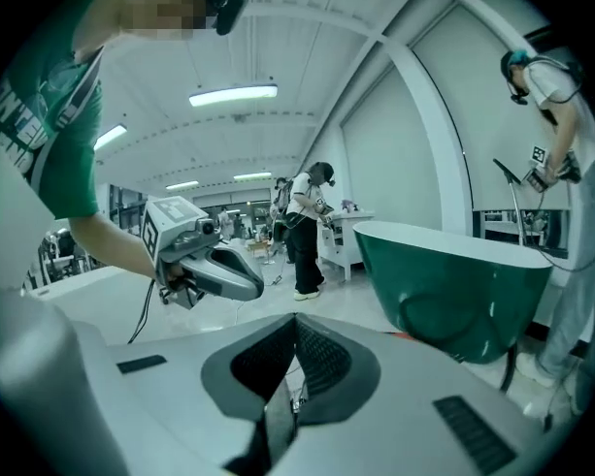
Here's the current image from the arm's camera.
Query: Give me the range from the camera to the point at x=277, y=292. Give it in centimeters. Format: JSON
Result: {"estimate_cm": 157.2}
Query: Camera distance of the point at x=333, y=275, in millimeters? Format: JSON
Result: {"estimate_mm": 1889}
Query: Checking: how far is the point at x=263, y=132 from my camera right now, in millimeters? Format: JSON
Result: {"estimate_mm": 2840}
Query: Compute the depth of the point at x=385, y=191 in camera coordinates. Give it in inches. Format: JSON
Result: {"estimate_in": 65.5}
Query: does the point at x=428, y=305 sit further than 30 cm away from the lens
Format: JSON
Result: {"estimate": true}
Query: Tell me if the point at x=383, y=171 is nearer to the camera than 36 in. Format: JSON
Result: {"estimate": false}
